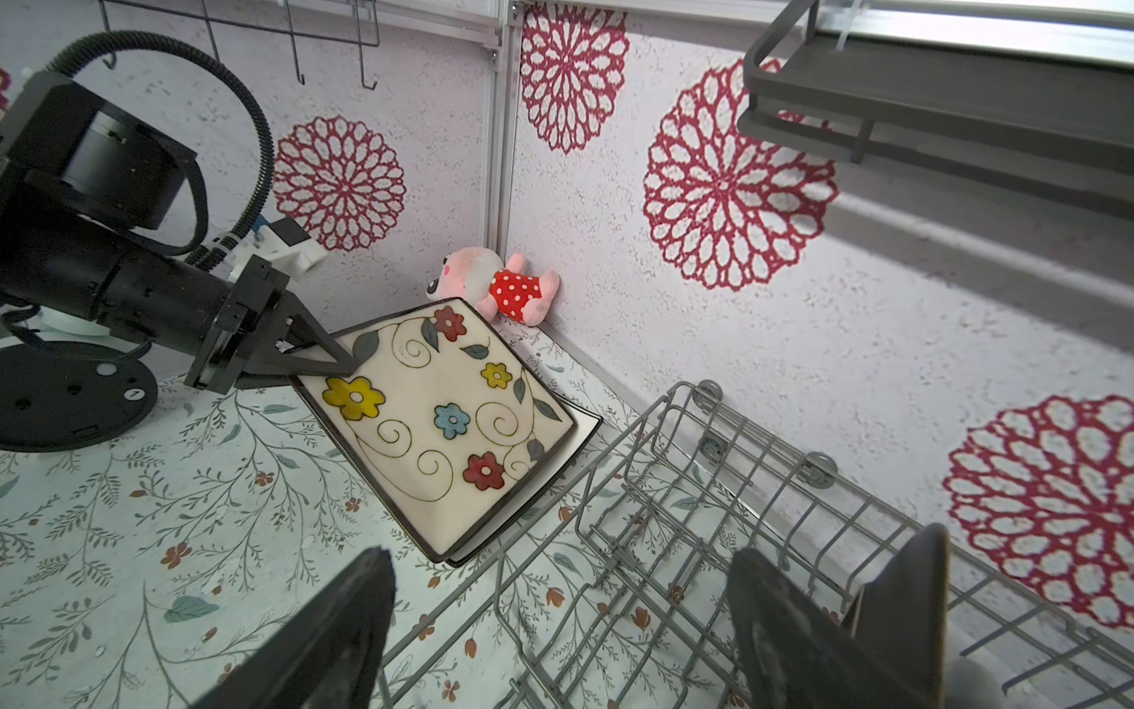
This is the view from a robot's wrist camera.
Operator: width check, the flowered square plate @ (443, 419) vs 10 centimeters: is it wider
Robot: yes
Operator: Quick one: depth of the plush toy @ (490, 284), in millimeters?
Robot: ~626 millimeters
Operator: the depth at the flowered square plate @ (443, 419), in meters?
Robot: ~0.374 meters
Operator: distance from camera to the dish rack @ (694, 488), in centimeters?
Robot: ~44.6 centimeters
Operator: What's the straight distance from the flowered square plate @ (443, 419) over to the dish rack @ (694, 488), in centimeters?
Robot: ~28.4 centimeters
